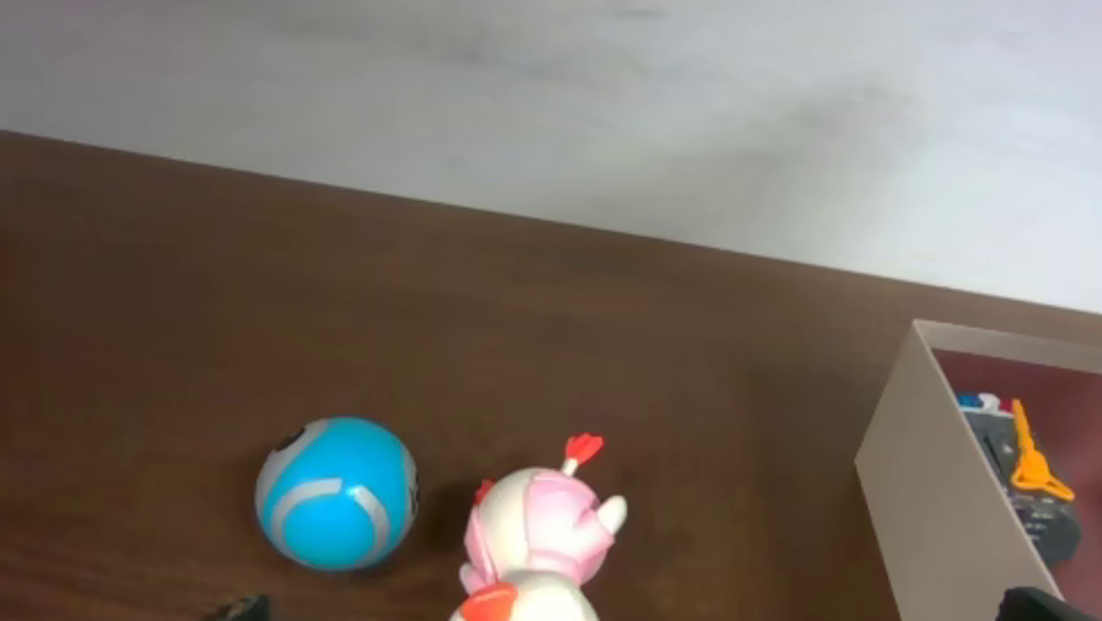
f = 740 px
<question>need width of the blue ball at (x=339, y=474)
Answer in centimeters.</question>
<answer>Looks like 6 centimeters.</answer>
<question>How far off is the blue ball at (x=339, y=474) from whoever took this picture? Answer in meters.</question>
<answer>That's 0.27 meters.</answer>
